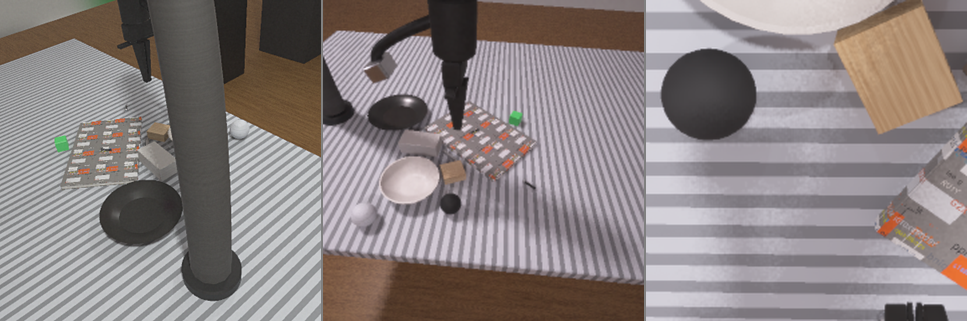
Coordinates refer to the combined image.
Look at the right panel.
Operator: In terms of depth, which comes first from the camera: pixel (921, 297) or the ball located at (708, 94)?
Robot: The ball located at (708, 94).
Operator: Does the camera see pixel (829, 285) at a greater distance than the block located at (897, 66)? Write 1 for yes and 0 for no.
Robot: 1
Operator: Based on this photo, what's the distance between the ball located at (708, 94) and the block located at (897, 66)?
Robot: 8 cm.
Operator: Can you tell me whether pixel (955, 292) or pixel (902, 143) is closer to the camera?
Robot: Pixel (902, 143).
